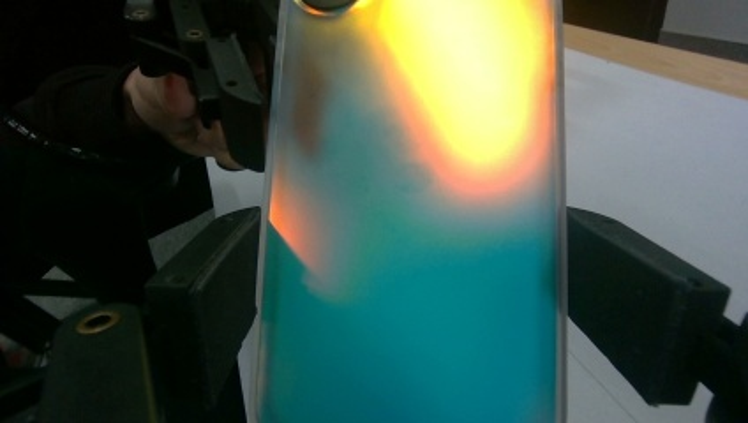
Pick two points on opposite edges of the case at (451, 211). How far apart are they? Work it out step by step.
Real size ≈ 6.3 cm
Opposite edges: (265, 211), (565, 211)
Size in the image = 565 − 265 = 300 px
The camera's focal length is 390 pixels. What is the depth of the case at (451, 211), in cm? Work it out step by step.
Depth = focal length × real size ÷ size in the image = 390 × 6.3 ÷ 300 = 8.2 cm
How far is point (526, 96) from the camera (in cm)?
8.0
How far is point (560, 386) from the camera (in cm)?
7.7
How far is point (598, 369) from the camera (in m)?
0.22
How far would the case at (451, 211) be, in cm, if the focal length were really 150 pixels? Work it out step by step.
Depth = focal length × real size ÷ size in the image = 150 × 6.3 ÷ 300 = 3.1 cm
